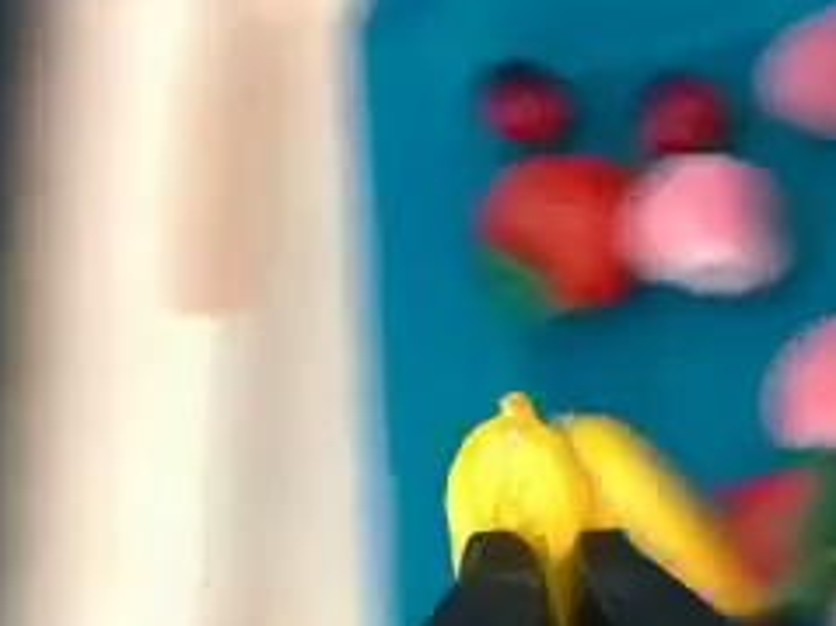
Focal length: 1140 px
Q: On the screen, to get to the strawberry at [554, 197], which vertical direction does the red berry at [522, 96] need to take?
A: down
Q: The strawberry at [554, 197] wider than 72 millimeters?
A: No.
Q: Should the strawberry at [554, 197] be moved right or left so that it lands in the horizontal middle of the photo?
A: left
